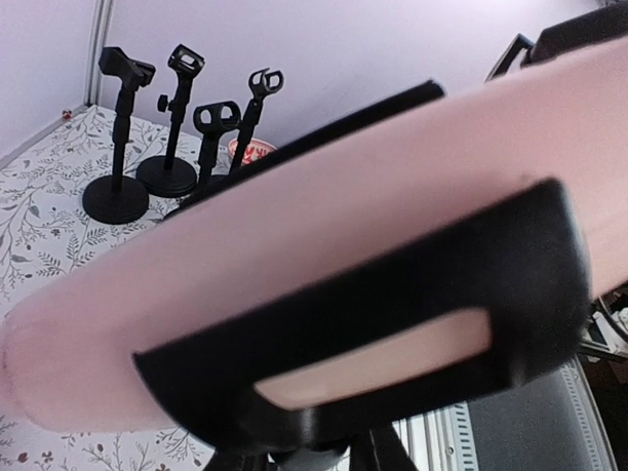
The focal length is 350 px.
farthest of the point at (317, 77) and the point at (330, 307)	the point at (317, 77)
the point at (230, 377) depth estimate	2 inches
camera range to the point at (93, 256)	16 inches
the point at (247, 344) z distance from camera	2 inches
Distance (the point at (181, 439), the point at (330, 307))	13 inches
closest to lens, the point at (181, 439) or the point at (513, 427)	the point at (181, 439)
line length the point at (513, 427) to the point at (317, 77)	30 inches
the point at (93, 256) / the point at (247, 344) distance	18 inches
